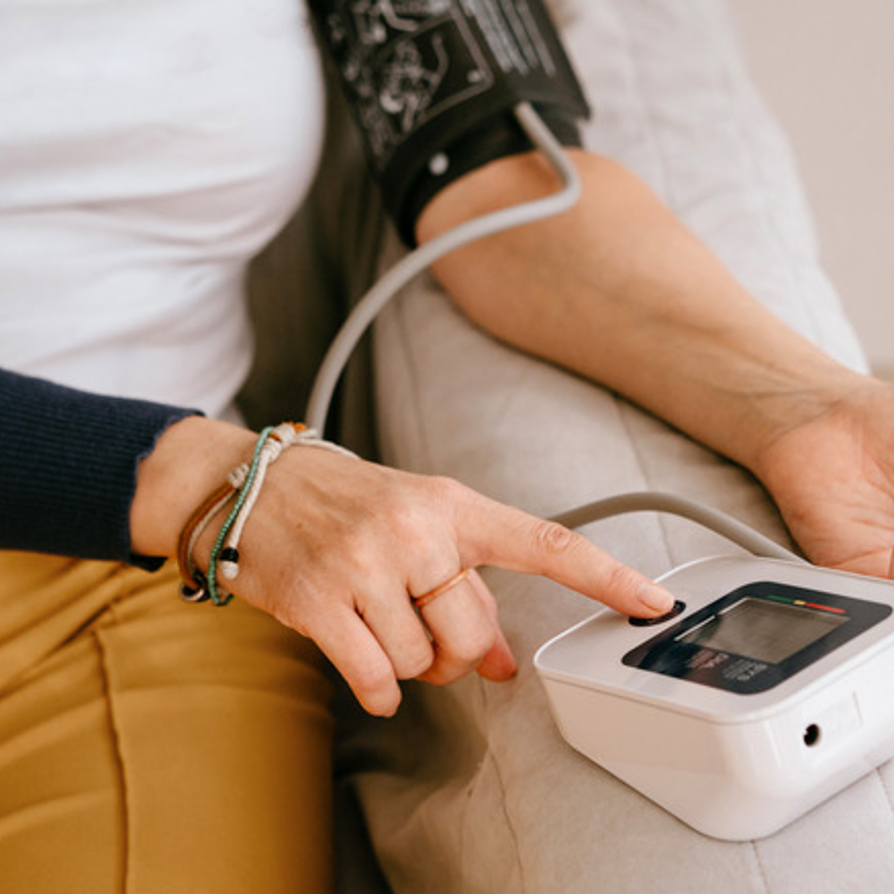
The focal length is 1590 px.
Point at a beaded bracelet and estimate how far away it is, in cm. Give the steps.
Pixel: (237, 515)
Edges: (182, 597), (294, 423)
Span in pixels = √((294 - 182)² + (597 - 423)²) = 207 px
Actual span ≈ 7.3 cm
Depth = focal length · actual span / span in pixels = 1590 · 7.3 / 207 = 56.1 cm
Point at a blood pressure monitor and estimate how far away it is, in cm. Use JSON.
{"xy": [748, 688], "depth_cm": 45.8}
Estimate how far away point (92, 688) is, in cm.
62.4
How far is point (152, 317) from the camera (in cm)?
69.9
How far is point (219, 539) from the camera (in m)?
0.56
